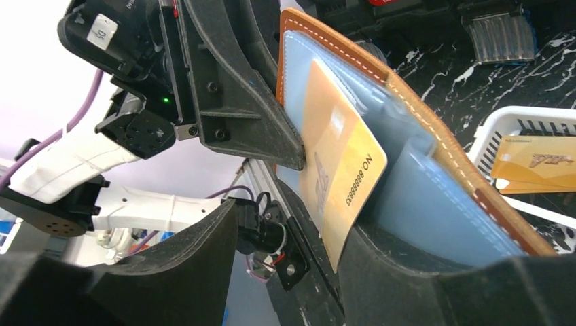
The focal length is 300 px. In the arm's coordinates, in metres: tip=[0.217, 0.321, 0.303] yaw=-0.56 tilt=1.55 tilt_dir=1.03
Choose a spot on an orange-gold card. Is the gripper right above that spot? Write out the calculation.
Orange-gold card: at (534, 157)
Where the gripper would land: (494, 297)
Error right in the picture ~ 0.097 m
Error up in the picture ~ 0.119 m
Picture right, in the arm's axes = (cos(yaw), sin(yaw)) = (cos(-0.56), sin(-0.56)) = (0.847, -0.531)
Picture up, in the arm's axes = (-sin(yaw), cos(yaw)) = (0.531, 0.847)
Move = error right * picture right + error up * picture up = 0.097 * (0.847, -0.531) + 0.119 * (0.531, 0.847) = (0.145, 0.049) m
New position = tip + move = (0.217, 0.321) + (0.145, 0.049) = (0.362, 0.370) m
Distance to move = sqrt(0.145**2 + 0.049**2) = 0.153 m
Lined up (within 0.02 m)? 0.153 >= 0.02, so no
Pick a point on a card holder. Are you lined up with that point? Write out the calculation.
Card holder: at (445, 225)
Where the gripper would land: (494, 297)
Error right in the picture ~ 0.072 m (as if seen from straight overhead; perspective puts the point's pixel left of the landing spot)
Error up in the picture ~ -0.043 m (as if seen from straight overhead; perspective puts the point's pixel above the landing spot)
Picture right, in the arm's axes = (cos(yaw), sin(yaw)) = (cos(-0.56), sin(-0.56)) = (0.847, -0.531)
Picture up, in the arm's axes = (-sin(yaw), cos(yaw)) = (0.531, 0.847)
Move = error right * picture right + error up * picture up = 0.072 * (0.847, -0.531) + (-0.043) * (0.531, 0.847) = (0.038, -0.075) m
New position = tip + move = (0.217, 0.321) + (0.038, -0.075) = (0.255, 0.246) m
Distance to move = sqrt(0.038**2 + (-0.075)**2) = 0.084 m
Lined up (within 0.02 m)? 0.084 >= 0.02, so no
